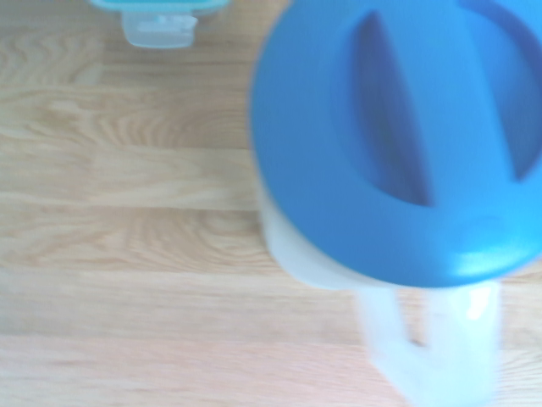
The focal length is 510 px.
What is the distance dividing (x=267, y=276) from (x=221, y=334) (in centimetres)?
5.6

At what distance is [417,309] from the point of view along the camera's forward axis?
0.40 m

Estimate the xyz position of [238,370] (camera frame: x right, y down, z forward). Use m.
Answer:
(-0.025, 0.130, 0.390)

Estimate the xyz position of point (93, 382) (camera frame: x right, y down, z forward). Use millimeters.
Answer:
(-132, 136, 385)

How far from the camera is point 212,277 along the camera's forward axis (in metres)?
0.40

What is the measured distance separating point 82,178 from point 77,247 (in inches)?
2.15

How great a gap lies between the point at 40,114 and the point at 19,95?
2.4cm

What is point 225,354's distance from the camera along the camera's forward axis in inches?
15.42

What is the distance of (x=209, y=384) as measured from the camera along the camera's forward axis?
388mm

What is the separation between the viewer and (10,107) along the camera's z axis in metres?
0.42

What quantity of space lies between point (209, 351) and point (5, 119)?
246 millimetres

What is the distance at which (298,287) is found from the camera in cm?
40.2

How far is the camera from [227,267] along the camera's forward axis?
1.321 ft

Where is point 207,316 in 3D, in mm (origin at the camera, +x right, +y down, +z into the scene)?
(-50, 91, 396)

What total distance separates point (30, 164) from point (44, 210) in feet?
0.13

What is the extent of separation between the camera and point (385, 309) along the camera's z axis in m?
0.40

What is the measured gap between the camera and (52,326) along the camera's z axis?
390mm

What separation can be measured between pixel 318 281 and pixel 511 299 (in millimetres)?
153
